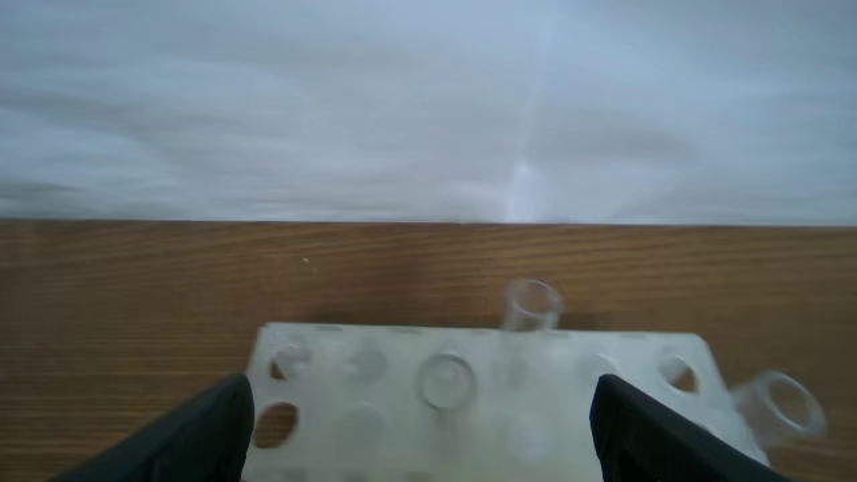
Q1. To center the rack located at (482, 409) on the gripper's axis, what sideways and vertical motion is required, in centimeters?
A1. Right by 2.2 centimeters, down by 5.2 centimeters.

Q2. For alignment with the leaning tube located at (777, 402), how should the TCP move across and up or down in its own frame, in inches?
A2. Right by 8.0 inches, down by 4.7 inches.

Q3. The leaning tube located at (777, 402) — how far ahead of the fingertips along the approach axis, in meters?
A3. About 0.117 meters.

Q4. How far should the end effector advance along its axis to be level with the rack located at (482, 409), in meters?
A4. About 0.046 meters.

